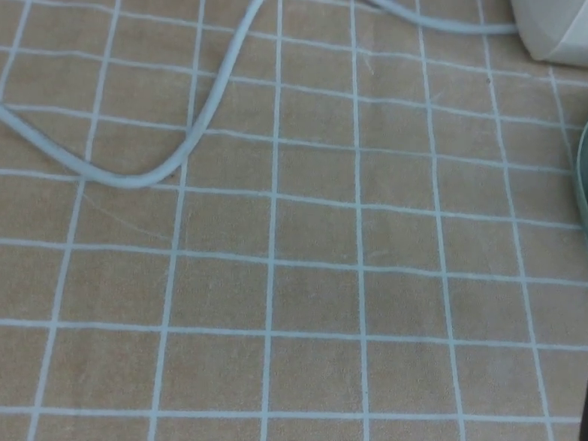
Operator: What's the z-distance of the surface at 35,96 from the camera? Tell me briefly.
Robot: Maybe 39.2 cm.
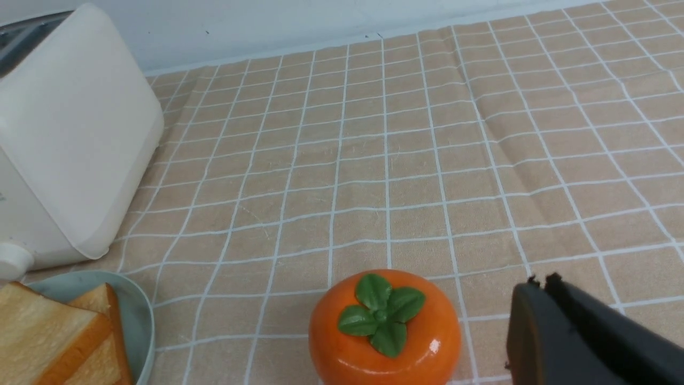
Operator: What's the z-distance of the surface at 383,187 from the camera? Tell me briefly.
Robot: Maybe 45.6 cm.
